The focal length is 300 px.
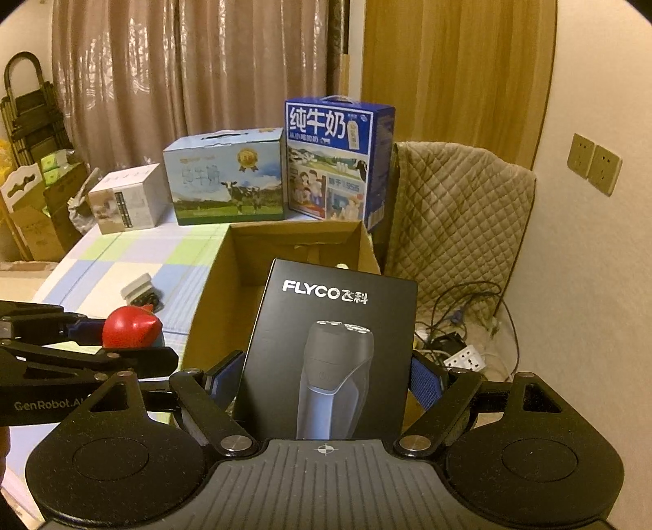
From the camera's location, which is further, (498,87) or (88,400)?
(498,87)

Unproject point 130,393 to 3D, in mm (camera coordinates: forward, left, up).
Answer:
(68, 53, -30)

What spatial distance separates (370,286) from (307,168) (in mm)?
575

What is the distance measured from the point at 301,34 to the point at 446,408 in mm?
1566

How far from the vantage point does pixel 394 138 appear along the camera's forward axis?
0.66 metres

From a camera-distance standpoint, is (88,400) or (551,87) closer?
(88,400)

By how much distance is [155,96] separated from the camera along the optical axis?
1243mm

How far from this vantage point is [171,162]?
23.14 inches

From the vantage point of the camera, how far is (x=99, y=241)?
65.0cm

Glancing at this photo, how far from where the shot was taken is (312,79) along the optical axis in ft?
3.92

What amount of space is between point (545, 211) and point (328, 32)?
119.2 cm

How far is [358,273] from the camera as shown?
0.14m

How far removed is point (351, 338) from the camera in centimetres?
12.6

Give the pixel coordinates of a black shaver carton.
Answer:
[334,347]

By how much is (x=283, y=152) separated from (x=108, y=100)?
1.52m

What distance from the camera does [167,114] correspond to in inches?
51.89

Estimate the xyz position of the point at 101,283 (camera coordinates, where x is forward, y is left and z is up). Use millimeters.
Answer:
(534, 484, -1)
